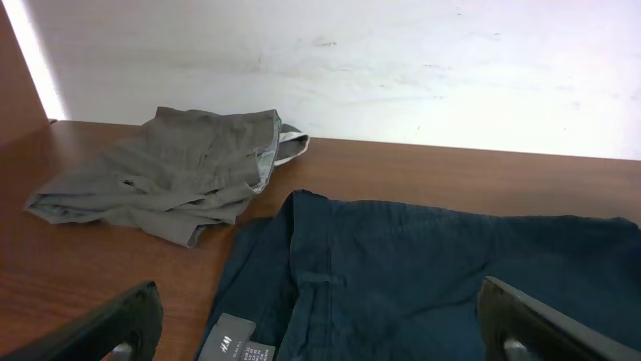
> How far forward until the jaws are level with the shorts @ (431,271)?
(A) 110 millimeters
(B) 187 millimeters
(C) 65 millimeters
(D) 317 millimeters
(B) 187 millimeters
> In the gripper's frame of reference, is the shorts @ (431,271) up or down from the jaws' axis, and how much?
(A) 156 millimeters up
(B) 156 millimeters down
(B) 156 millimeters down
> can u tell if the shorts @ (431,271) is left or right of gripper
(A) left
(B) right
(B) right
